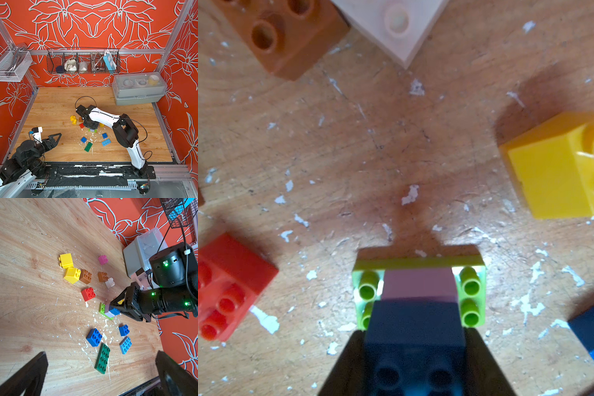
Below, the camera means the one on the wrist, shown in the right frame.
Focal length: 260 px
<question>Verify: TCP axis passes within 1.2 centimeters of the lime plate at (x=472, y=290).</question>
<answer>no</answer>
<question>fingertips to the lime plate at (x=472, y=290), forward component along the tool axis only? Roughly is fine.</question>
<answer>~3 centimeters</answer>
